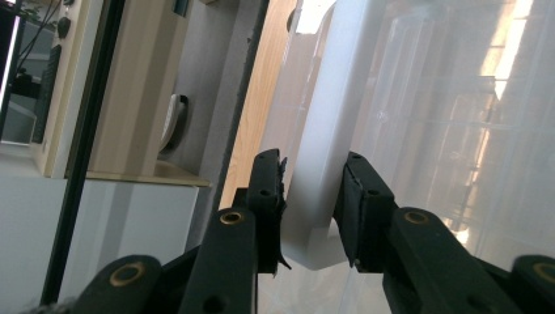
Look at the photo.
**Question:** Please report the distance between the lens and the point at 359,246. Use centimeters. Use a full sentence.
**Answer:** In camera coordinates, the point at 359,246 has a depth of 7.9 cm.

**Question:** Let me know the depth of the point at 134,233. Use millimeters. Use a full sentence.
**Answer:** The point at 134,233 lies at roughly 1312 mm from the camera.

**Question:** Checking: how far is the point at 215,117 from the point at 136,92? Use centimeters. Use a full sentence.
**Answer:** The direct distance between the point at 215,117 and the point at 136,92 works out to 45.9 cm.

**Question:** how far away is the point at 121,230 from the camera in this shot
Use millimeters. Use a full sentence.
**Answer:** The distance from the camera to the point at 121,230 is 1271 mm.

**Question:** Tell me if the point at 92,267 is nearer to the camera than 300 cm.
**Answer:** Yes

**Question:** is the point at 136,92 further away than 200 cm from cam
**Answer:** No

